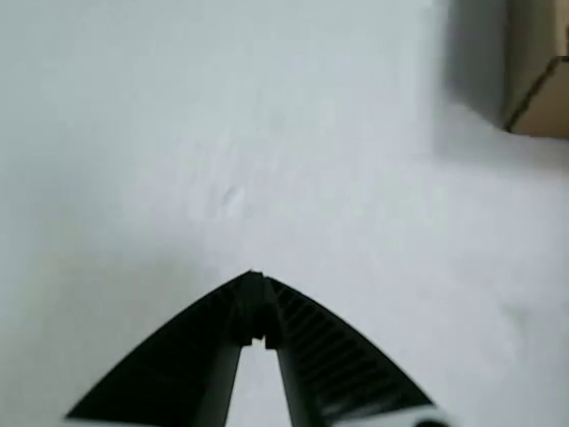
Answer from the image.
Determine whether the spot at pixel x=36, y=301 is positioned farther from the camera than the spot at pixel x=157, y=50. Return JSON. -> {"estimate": false}
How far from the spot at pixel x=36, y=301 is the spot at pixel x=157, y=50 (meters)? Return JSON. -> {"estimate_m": 0.128}
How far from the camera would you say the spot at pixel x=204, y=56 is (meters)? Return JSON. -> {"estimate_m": 0.225}
